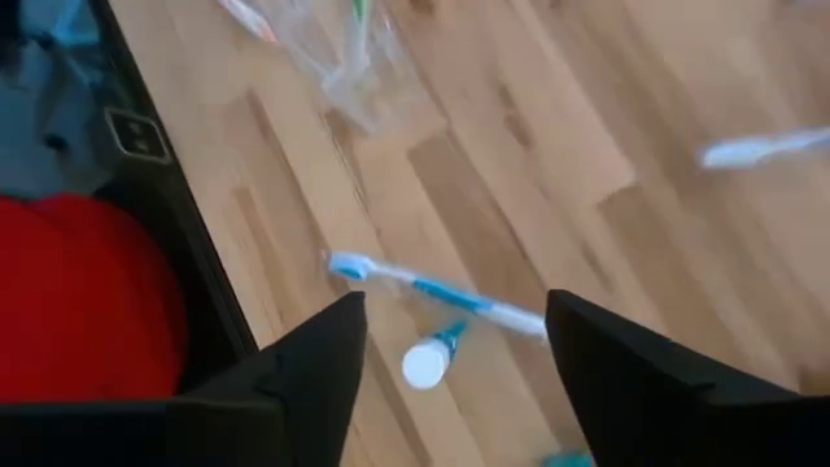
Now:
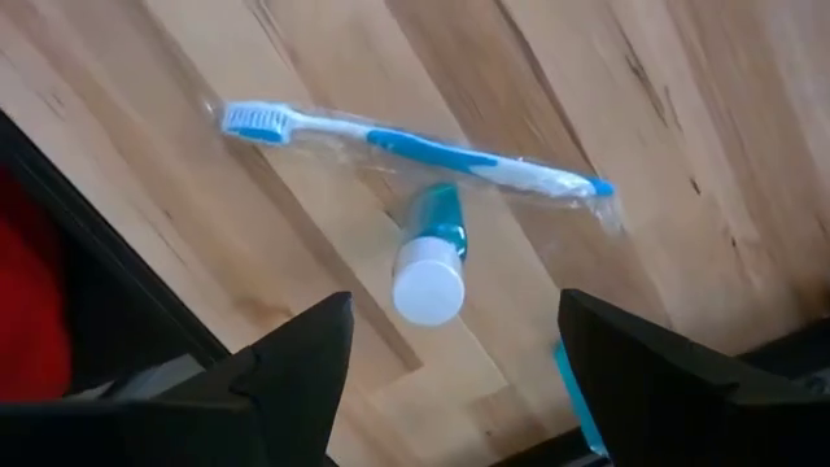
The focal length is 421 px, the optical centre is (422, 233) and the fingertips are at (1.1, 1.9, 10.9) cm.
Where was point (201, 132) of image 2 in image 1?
[315, 269]
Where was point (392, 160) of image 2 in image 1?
[426, 298]
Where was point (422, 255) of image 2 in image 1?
[426, 345]
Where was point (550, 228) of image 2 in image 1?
[531, 360]
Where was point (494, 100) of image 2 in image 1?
[495, 269]
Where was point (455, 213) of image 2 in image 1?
[456, 332]
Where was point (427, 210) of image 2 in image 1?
[442, 330]
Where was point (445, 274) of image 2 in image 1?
[437, 358]
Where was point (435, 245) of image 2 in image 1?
[436, 343]
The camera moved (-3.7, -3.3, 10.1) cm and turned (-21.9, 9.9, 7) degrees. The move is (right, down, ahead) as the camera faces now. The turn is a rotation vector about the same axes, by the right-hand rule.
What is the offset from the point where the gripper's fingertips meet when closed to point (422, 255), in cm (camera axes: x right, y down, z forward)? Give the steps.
In image 1: (426, 345)
Lens distortion: small
Corrected for the turn = (426, 345) rotated by (21.9, -9.9, -7) degrees = (356, 185)
Disparity in y = 185 - 255 = -70 px
Pixels from centre = 185 - 233 = -48 px
Depth = (focal length * move down - pixels from centre * move ahead) / disparity = (421 * (-3.3) - (-48) * 10.1) / (-70) = (-1389.3 - (-484.8)) / (-70) = -904.5 / (-70) = 12.9 cm
Right of the camera = (x - centre x) * depth / focal length = (422 - 422) * 12.9 / 421 = 0.0 cm
Down from the camera = (y - centre y) * depth / focal length = (255 - 233) * 12.9 / 421 = 0.7 cm
Offset = (right, down, depth) - fingertips = (0.0, 0.7, 12.9) - (1.1, 1.9, 10.9) = (-1.1, -1.2, 2.0) cm
Between the fingers? no
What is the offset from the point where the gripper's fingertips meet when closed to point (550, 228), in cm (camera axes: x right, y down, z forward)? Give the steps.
In image 1: (531, 360)
Lens distortion: small
Corrected for the turn = (531, 360) rotated by (21.9, -9.9, -7) degrees = (457, 185)
Disparity in x = 457 - 550 = -93 px
Pixels from centre = 457 - 422 = 35 px
Depth = (focal length * move right - pixels from centre * move ahead) / disparity = (421 * (-3.7) - 35 * 10.1) / (-93) = (-1557.7 - 353.5) / (-93) = -1911.2 / (-93) = 20.6 cm
Right of the camera = (x - centre x) * depth / focal length = (550 - 422) * 20.6 / 421 = 6.3 cm
Down from the camera = (y - centre y) * depth / focal length = (228 - 233) * 20.6 / 421 = -0.2 cm
Offset = (right, down, depth) - fingertips = (6.3, -0.2, 20.6) - (1.1, 1.9, 10.9) = (5.2, -2.1, 9.7) cm
Between the fingers? no
